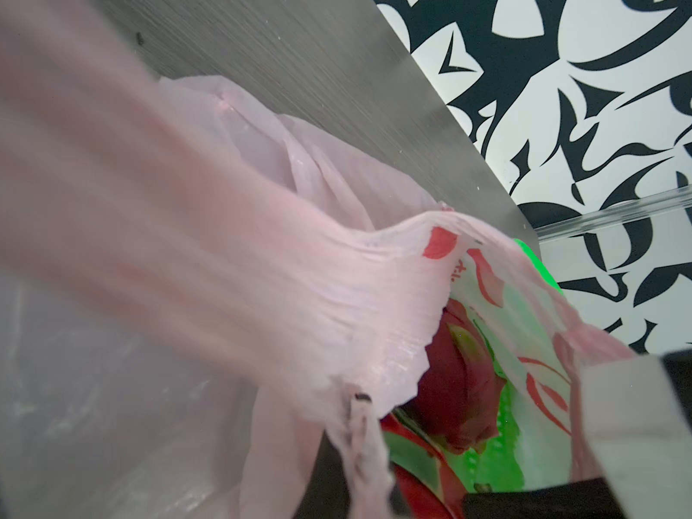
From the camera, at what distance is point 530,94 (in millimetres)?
556

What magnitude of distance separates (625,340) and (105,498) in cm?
94.2

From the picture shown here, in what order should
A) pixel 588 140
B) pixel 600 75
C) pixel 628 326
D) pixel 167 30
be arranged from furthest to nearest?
pixel 628 326
pixel 588 140
pixel 600 75
pixel 167 30

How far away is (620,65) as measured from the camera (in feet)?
1.630

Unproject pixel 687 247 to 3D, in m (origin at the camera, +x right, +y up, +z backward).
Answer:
(0.787, 0.026, -0.668)

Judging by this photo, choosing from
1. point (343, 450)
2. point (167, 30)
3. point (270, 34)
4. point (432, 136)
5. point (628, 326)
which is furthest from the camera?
point (628, 326)

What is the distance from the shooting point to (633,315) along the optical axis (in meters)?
0.686

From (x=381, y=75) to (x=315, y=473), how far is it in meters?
0.434

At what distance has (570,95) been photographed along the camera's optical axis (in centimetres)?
55.1

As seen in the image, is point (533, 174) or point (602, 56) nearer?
point (602, 56)

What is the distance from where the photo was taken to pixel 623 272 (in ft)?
2.385

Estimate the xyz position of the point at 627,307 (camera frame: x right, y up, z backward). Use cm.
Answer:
(67.4, -10.8, -69.9)

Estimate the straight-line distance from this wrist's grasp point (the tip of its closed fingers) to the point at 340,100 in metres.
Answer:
0.300

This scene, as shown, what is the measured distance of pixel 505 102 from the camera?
0.576 m

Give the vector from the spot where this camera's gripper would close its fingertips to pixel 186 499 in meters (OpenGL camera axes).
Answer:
(-0.067, -0.047, -0.028)

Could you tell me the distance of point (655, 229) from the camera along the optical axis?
2.353 feet

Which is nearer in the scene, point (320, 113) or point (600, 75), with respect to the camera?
point (320, 113)

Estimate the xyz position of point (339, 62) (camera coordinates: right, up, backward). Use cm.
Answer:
(-0.7, 21.3, -32.7)

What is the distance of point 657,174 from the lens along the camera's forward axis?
2.221 feet

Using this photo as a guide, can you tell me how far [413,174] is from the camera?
1.294ft

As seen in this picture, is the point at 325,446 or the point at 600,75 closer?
the point at 325,446

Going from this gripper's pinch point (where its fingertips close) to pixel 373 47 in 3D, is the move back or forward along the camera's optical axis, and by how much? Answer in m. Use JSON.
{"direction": "forward", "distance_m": 0.298}

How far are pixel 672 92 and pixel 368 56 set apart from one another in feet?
1.933

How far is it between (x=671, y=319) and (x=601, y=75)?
0.524 meters

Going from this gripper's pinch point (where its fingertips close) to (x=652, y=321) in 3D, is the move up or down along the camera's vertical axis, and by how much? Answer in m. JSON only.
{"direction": "down", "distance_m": 0.084}

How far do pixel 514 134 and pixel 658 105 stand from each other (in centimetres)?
24.3

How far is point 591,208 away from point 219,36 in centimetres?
95.9
